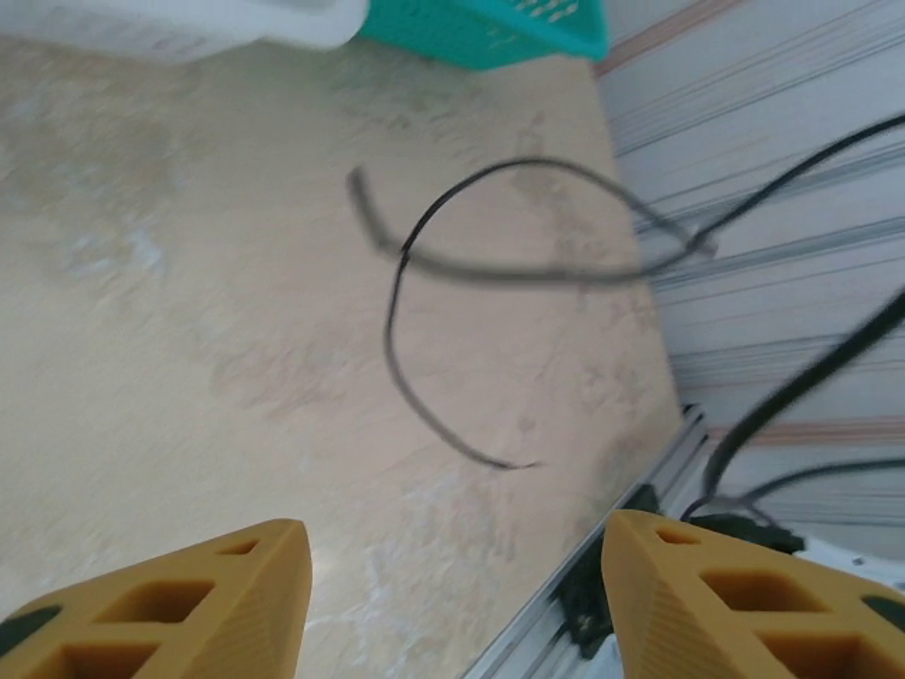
Query: If the image were cropped to keep only x >= width / 2, would the part of the white basket located at (x=177, y=27) be cut out? Format: JSON
Result: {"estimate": "yes"}
Query: Is the left half of the image free of the part of the white basket located at (x=177, y=27)? Format: JSON
Result: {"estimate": "no"}
